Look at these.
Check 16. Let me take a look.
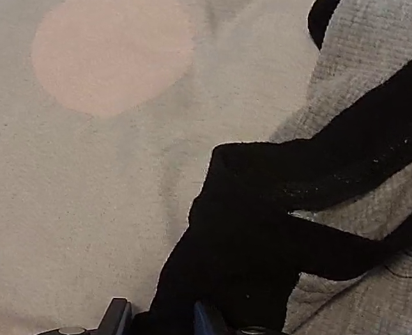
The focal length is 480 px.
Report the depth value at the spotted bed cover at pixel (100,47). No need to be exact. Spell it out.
two hundred three millimetres

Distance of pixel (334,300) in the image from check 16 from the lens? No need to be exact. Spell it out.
one hundred forty-two millimetres

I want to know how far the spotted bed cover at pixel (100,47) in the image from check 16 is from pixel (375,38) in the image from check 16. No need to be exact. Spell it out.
one hundred seventeen millimetres

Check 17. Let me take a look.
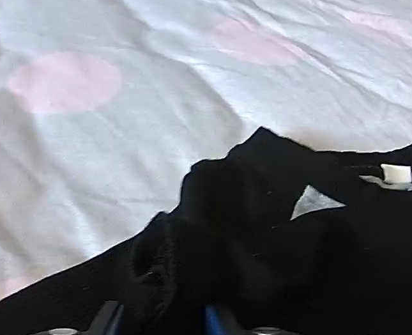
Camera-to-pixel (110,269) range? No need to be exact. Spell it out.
one hundred eighty-five millimetres

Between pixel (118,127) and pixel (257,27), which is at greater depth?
pixel (257,27)

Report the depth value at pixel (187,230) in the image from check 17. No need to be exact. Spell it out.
one hundred sixty-eight millimetres

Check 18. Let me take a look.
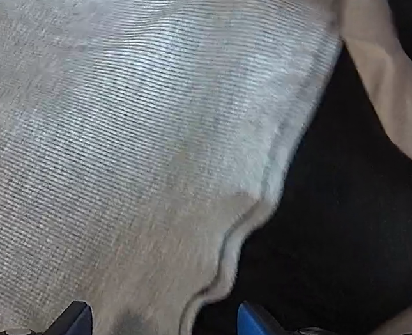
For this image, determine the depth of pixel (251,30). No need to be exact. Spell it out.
two hundred thirty-two millimetres

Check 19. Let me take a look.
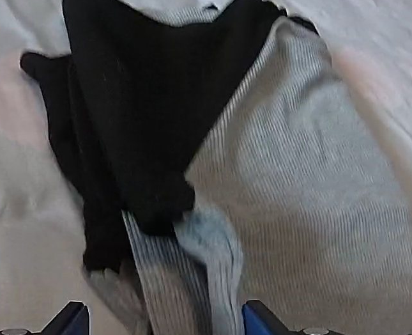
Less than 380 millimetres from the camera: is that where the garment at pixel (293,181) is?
yes

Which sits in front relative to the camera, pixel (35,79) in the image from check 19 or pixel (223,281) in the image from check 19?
pixel (223,281) in the image from check 19

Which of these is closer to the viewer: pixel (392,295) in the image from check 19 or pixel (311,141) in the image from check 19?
pixel (392,295) in the image from check 19

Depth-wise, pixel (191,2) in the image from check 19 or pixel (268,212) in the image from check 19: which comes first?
pixel (268,212) in the image from check 19

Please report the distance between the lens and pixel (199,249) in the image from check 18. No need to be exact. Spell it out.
one hundred ninety-four millimetres

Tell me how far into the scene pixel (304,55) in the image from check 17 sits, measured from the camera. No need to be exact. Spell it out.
three hundred sixty millimetres

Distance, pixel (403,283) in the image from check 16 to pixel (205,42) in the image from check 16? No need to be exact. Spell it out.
one hundred twenty-six millimetres

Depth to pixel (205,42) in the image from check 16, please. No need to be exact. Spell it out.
two hundred one millimetres

